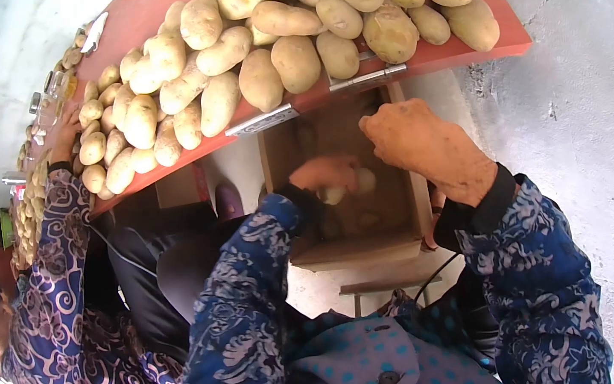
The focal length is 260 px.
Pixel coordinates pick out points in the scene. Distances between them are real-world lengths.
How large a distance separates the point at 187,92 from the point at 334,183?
0.824 ft

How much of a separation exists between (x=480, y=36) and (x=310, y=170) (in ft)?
0.940

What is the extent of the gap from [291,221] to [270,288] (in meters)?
0.092

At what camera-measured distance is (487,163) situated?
0.180 metres

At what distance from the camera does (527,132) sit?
0.353 meters

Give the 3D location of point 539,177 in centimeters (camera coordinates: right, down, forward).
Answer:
(43.8, -2.6, 35.5)

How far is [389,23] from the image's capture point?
0.242 meters

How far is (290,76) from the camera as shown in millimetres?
282

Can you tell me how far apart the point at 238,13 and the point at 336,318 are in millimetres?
467

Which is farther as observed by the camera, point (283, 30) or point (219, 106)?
point (219, 106)

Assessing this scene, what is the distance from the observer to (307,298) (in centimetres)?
74.7

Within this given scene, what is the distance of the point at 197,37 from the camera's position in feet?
0.806

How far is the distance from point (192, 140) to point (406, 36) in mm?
310

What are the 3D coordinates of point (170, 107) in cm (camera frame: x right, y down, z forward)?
(-18.8, -11.1, 30.8)

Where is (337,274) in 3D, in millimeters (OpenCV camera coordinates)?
(84, 237, 728)

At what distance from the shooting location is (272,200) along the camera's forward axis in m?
0.345

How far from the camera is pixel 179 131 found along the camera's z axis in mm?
337

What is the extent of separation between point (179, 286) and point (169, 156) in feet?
0.617

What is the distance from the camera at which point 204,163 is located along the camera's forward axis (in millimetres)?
817
